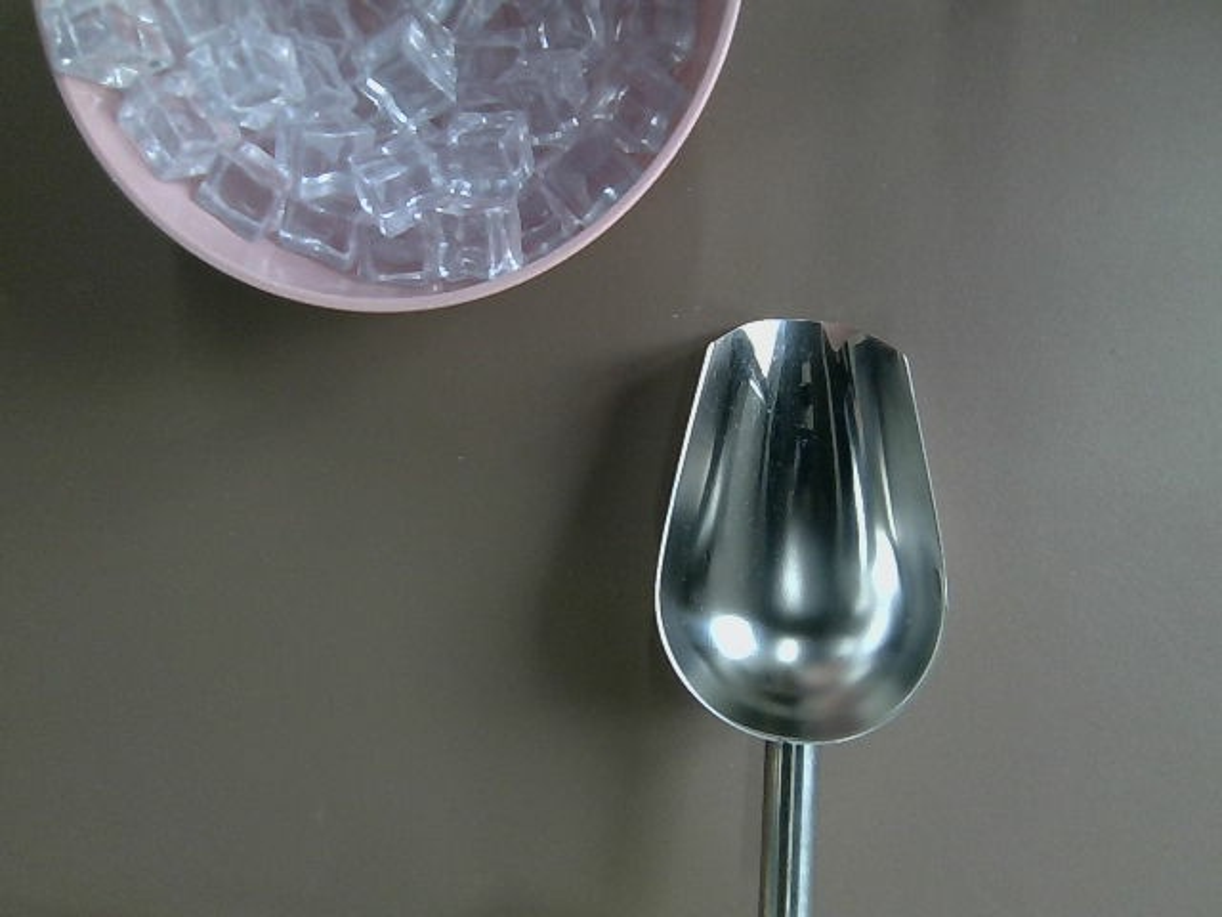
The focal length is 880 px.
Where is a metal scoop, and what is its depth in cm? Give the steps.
Position in the image: (799, 568)
Endpoints: (657, 618), (942, 618)
Size in pixels = 942 - 657 = 285 px
Physical size ≈ 9.8 cm
Depth = focal length · physical size / size in pixels = 880 · 9.8 / 285 = 30.3 cm
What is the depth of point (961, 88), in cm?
32.4
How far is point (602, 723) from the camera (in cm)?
35.6
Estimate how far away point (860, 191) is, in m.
0.330
